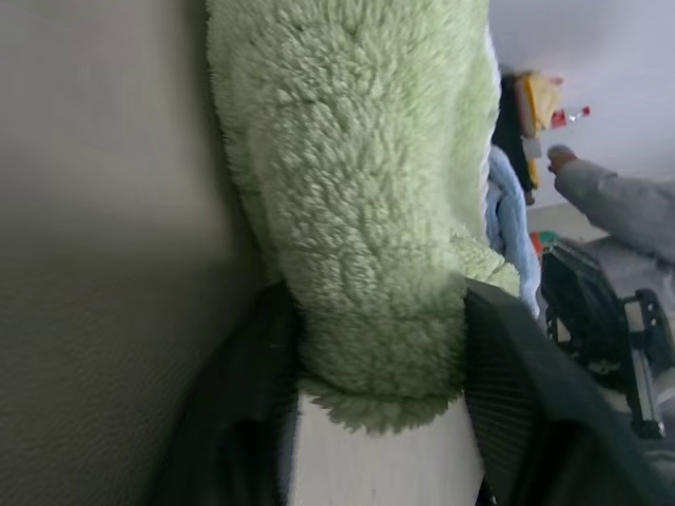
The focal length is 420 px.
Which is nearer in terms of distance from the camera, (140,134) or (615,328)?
(140,134)

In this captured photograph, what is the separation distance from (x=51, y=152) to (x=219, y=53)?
0.035 m

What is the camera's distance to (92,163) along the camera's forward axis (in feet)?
0.208

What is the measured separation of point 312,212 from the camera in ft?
0.234

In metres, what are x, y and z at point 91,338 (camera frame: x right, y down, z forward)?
(-0.036, 0.012, 0.061)

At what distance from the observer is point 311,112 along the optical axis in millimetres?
68

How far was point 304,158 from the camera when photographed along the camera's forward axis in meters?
0.069

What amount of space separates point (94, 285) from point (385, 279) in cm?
4.6

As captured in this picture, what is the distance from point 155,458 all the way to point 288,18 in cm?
7.4

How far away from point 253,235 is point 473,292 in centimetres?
4.7

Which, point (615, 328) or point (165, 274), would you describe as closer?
point (165, 274)

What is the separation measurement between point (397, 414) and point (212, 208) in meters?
0.052

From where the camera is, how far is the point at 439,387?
0.076 meters

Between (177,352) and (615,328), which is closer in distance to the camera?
(177,352)

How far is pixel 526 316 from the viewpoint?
7.3cm

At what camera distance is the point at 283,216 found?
75 mm

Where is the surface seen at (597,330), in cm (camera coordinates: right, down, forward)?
(14.0, 4.1, 22.2)

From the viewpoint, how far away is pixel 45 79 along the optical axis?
0.194 feet

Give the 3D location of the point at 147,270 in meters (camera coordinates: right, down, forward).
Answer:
(-0.032, 0.003, 0.069)

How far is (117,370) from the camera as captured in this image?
63mm

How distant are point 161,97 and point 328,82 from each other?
0.101 ft
